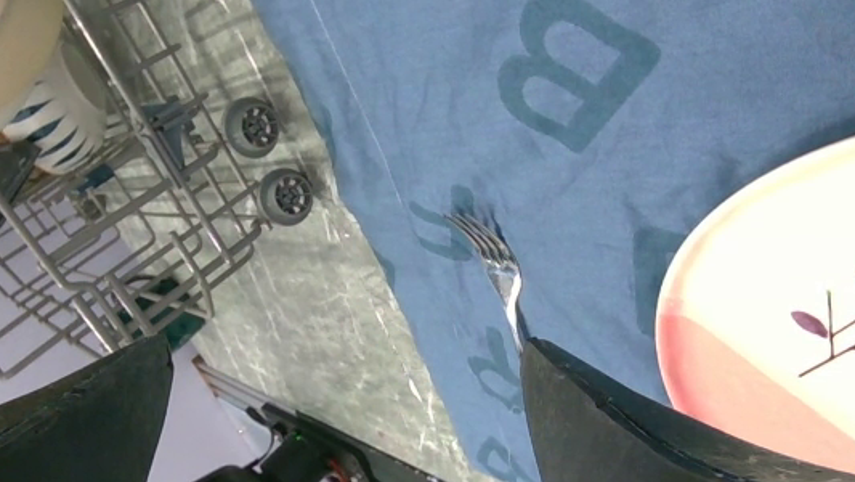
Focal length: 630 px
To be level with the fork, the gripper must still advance 127 mm.
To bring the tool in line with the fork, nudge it right.
